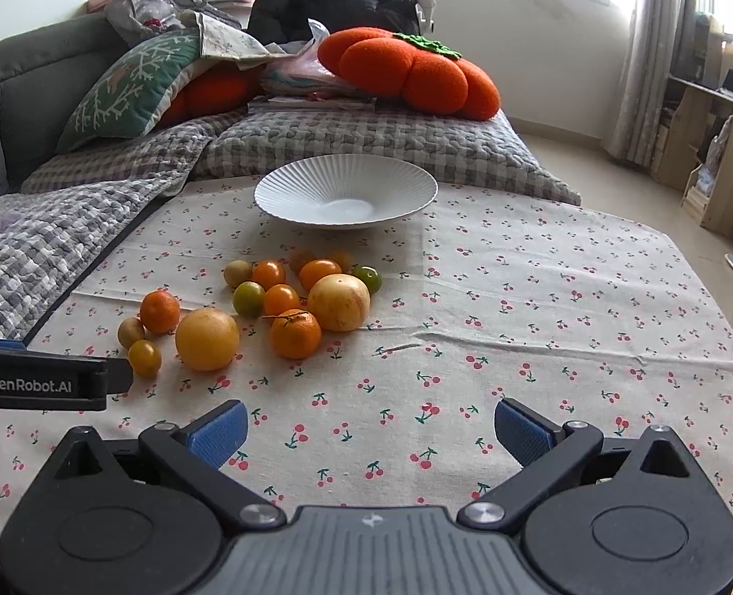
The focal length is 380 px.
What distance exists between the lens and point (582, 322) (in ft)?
1.059

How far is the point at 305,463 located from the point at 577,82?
8.356ft

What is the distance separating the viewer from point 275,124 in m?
0.569

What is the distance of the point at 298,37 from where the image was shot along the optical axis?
1.081 m

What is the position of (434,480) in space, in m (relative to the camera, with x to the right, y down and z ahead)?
(0.041, 0.109, 0.208)

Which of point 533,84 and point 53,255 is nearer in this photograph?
point 53,255

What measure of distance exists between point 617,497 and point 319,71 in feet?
2.786

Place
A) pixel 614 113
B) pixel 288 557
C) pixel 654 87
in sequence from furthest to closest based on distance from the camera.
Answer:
pixel 614 113 > pixel 654 87 > pixel 288 557

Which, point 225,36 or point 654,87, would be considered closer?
point 225,36

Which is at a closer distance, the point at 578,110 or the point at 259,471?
the point at 259,471

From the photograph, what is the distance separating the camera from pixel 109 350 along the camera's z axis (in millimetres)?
288

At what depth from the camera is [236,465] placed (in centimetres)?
21.4

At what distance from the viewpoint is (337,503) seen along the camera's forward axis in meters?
0.197

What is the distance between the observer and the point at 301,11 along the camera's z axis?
3.491 feet

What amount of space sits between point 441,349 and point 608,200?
164.4 cm

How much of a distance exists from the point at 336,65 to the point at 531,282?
1.766ft

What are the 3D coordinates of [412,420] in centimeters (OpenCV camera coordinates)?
(3.0, 8.1, 24.2)

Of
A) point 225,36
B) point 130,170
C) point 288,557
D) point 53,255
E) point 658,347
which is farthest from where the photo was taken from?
point 225,36

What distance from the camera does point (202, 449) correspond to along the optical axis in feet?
0.301

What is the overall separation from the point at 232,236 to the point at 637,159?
2.410m

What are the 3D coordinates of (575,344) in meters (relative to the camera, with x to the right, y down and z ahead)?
(0.183, 0.040, 0.299)

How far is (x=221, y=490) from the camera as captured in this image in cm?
6.2

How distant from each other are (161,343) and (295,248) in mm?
175
